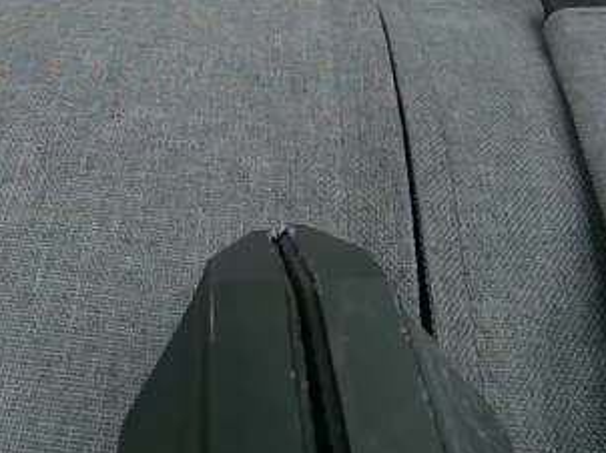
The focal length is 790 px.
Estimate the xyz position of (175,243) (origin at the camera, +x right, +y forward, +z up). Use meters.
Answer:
(-0.018, 0.109, -0.002)

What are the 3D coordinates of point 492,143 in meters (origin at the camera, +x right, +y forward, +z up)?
(0.031, 0.134, 0.014)

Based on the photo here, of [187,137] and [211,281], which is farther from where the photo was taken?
[187,137]

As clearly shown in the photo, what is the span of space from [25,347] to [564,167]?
8.6 centimetres

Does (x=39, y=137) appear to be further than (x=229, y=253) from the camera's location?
Yes

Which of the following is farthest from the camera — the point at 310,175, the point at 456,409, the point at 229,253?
the point at 310,175

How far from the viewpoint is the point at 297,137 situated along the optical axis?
5.21 inches

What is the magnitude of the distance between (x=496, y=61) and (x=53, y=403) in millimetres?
111

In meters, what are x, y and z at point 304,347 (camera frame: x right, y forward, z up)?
(0.000, 0.070, -0.010)

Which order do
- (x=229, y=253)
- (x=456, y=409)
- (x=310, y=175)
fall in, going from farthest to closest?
(x=310, y=175) > (x=229, y=253) > (x=456, y=409)

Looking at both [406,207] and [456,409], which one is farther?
[406,207]

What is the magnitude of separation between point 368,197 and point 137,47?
0.06 metres

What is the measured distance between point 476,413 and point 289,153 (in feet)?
0.22

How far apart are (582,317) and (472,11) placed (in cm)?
10.1

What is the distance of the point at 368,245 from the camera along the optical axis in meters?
0.11

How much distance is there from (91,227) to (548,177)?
0.231ft

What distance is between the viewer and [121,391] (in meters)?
0.09

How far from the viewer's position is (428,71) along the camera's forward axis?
0.499 ft

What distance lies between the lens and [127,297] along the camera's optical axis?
0.10 m

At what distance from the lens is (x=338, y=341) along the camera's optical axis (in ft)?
0.23

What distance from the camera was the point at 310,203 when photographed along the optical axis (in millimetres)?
118

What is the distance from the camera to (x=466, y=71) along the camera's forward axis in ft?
0.50

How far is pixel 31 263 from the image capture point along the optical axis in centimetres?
10.4
